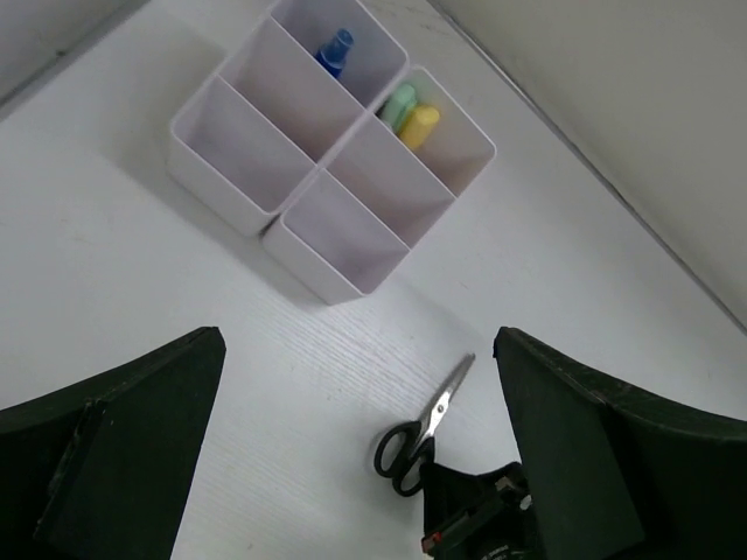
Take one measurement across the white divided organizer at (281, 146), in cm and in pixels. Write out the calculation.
Real span ≈ 19.4 cm
Opposite edges: (229, 56), (426, 232)
Span in pixels = sqrt((426 - 229)^2 + (232 - 56)^2) = 264 px
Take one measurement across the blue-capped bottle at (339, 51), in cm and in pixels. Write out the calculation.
Real span ≈ 3.0 cm
Opposite edges: (324, 67), (353, 38)
Span in pixels = sqrt((353 - 324)^2 + (67 - 38)^2) = 41 px
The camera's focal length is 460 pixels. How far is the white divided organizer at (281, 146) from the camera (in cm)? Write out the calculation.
Distance from the camera = focal length * real span / span in pixels = 460 * 19.4 / 264 = 33.8 cm
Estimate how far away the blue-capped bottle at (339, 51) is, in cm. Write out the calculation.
Distance from the camera = focal length * real span / span in pixels = 460 * 3.0 / 41 = 33.7 cm
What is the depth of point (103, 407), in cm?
8.5
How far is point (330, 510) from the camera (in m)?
0.387
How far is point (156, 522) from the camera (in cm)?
10.5
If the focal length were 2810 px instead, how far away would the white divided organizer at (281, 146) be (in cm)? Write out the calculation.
Distance from the camera = focal length * real span / span in pixels = 2810 * 19.4 / 264 = 206.5 cm
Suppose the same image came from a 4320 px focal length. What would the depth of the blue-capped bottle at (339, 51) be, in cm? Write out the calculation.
Distance from the camera = focal length * real span / span in pixels = 4320 * 3.0 / 41 = 316.1 cm
